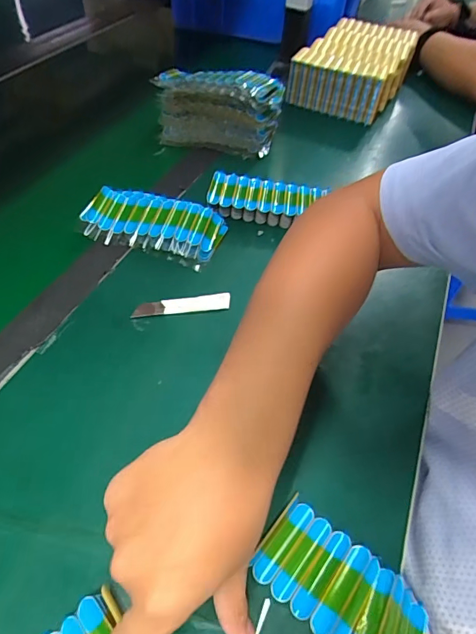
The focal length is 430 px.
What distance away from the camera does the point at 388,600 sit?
286 mm

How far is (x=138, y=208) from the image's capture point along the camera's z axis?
526mm

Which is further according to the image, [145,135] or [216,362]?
[145,135]

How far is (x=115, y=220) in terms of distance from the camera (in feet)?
1.658

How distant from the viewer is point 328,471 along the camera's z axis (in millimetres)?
349

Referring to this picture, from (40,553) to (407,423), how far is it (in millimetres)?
306

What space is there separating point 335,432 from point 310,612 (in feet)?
0.442

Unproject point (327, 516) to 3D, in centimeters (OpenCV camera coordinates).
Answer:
(6.8, 15.1, 32.5)

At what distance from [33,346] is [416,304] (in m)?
0.390

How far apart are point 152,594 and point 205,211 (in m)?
0.402

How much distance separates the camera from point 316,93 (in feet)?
2.455

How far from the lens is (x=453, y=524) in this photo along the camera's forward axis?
0.337 m

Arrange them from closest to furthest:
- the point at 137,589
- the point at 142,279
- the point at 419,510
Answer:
the point at 137,589, the point at 419,510, the point at 142,279

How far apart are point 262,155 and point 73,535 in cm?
54.7

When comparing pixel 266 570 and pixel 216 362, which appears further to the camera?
pixel 216 362

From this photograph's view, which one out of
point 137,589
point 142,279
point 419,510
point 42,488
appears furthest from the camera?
point 142,279

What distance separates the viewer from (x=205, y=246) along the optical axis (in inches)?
19.27

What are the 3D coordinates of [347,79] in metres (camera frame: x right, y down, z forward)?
(0.181, -0.393, 0.709)

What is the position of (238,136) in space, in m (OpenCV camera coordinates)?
(0.001, -0.268, 0.634)

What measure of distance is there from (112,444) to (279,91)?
532 millimetres

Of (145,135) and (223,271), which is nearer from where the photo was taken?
(223,271)

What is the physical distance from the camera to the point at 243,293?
0.460 meters

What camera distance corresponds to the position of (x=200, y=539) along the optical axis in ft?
0.717
